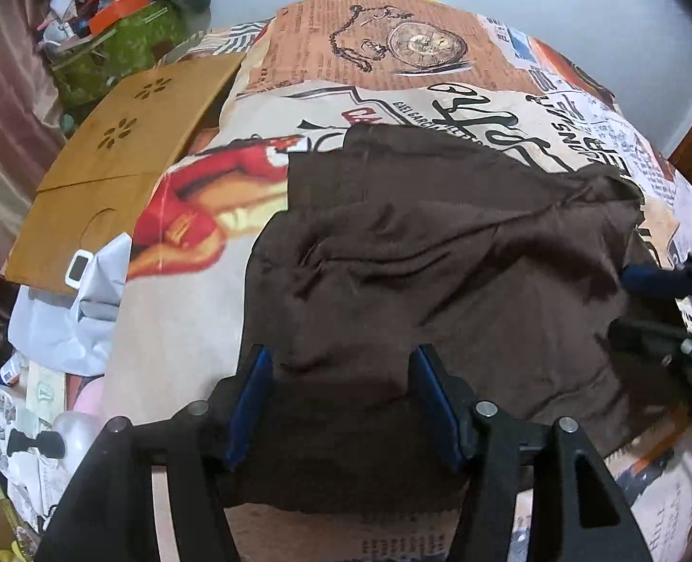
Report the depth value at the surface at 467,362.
about 11.4 cm
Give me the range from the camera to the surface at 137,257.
about 14.6 cm
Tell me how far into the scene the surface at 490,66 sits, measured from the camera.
about 31.8 cm
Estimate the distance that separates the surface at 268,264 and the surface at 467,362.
about 9.6 cm
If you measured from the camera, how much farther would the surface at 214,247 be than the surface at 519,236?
about 2.6 cm
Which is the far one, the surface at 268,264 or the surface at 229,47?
the surface at 229,47
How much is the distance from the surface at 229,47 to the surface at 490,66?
about 56.2 cm
